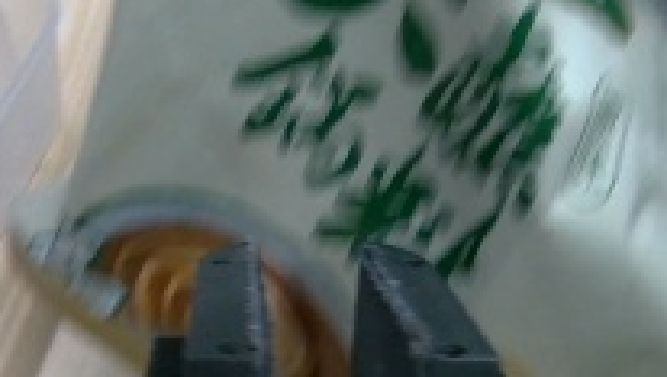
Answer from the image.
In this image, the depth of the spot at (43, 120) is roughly 23.3 centimeters.
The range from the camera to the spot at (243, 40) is 14.0 centimeters.
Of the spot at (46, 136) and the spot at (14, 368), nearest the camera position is the spot at (14, 368).
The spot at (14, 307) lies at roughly 20.5 centimeters from the camera.
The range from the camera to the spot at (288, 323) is 14.6 centimeters.
